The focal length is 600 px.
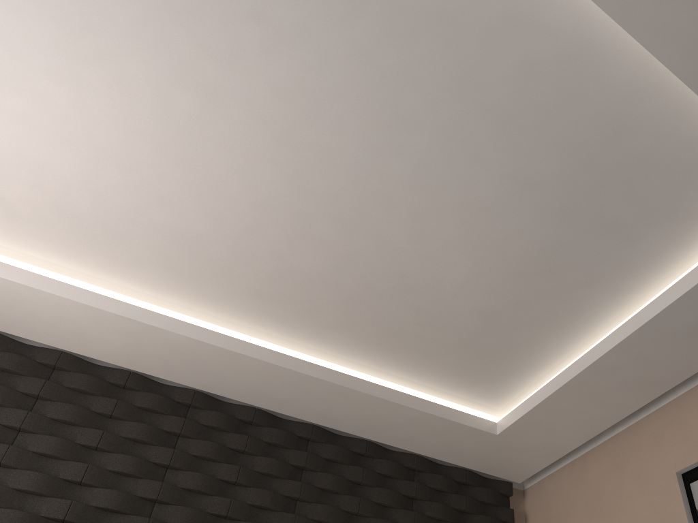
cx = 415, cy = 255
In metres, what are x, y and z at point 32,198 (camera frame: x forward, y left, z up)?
(2.95, 1.88, 0.28)

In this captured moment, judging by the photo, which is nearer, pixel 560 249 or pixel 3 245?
pixel 560 249

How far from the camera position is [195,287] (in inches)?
133

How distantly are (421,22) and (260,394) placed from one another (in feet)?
8.50

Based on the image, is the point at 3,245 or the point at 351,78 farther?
the point at 3,245

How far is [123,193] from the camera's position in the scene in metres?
2.89

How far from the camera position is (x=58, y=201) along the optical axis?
2952 mm

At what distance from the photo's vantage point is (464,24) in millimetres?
2186

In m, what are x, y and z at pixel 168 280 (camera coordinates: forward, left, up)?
(3.34, 1.37, -0.14)

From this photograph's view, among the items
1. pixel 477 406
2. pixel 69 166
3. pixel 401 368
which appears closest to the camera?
pixel 69 166

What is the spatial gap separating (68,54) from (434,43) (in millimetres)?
1449

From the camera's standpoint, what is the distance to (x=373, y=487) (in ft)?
13.1

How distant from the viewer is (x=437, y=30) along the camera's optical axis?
7.25 feet

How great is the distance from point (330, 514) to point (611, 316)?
210 cm

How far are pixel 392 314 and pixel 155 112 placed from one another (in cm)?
163

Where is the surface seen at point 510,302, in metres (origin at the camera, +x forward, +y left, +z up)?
(3.30, -0.52, -0.26)

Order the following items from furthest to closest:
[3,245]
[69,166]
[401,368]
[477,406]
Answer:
[477,406] > [401,368] > [3,245] > [69,166]

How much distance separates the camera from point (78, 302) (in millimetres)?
3240

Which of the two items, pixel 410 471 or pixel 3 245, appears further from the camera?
pixel 410 471

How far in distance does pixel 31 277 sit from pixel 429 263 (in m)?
2.12

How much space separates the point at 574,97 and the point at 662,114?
369 mm

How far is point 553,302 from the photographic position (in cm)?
328

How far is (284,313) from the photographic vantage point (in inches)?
138
